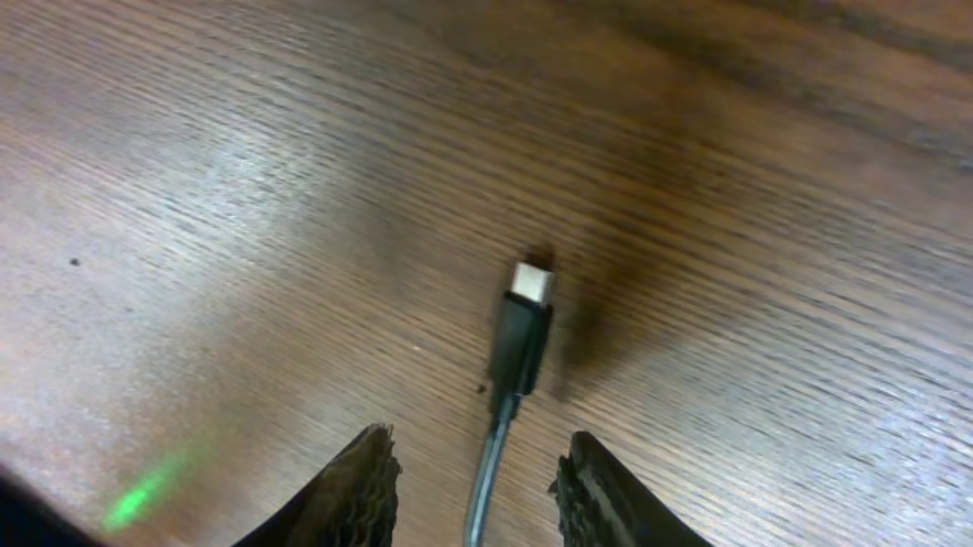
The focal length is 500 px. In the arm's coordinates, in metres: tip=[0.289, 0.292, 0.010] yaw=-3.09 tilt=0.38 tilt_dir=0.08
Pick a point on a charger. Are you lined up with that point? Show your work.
Charger: pixel (517, 342)
Spot straight below the gripper: (508, 402)
Gap right in the picture ≈ 0.002 m
Gap up in the picture ≈ 0.017 m
Picture right, in the arm's axes = (cos(yaw), sin(yaw)) = (cos(-3.09), sin(-3.09)) = (-0.999, -0.052)
Picture up, in the arm's axes = (-sin(yaw), cos(yaw)) = (0.052, -0.999)
Move = gap right · picture right + gap up · picture up = 0.002 · (-0.999, -0.052) + 0.017 · (0.052, -0.999) = (-0.001, -0.017) m
New position = tip + move = (0.289, 0.292) + (-0.001, -0.017) = (0.288, 0.275) m
Length of the move = √((-0.001)² + (-0.017)²) = 0.017 m
Lined up (within 0.02 m)? 0.017 < 0.02, so yes
